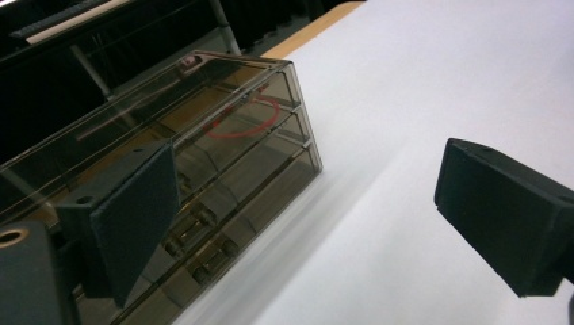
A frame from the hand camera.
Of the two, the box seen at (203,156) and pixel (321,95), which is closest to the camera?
the box seen at (203,156)
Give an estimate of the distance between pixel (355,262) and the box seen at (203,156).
11.9 centimetres
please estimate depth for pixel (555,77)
27.0 centimetres
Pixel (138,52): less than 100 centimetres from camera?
nope
